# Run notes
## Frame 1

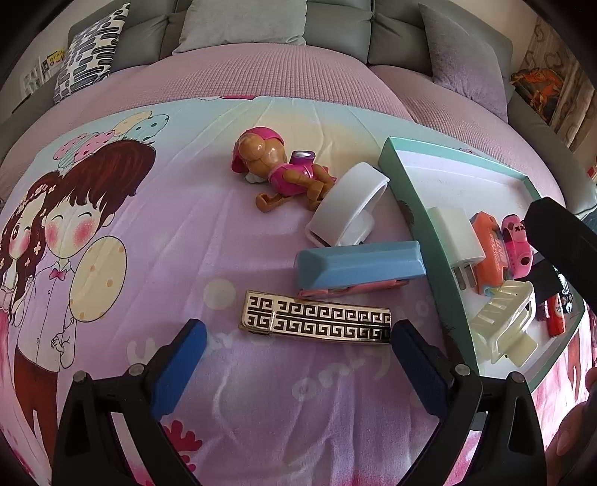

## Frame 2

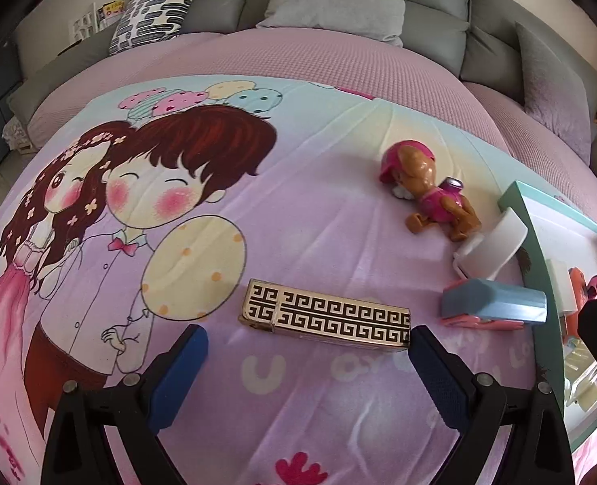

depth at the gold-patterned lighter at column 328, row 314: 0.106 m
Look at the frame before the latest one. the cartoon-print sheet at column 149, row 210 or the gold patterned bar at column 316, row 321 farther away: the cartoon-print sheet
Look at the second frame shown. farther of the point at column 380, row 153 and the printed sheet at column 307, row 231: the point at column 380, row 153
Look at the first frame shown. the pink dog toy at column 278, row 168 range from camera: 0.141 m
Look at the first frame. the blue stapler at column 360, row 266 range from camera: 0.099 m
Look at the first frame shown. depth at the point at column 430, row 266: 0.133 m
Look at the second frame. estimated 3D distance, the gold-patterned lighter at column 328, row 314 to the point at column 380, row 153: 0.139 m
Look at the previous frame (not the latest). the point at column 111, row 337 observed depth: 0.100 m
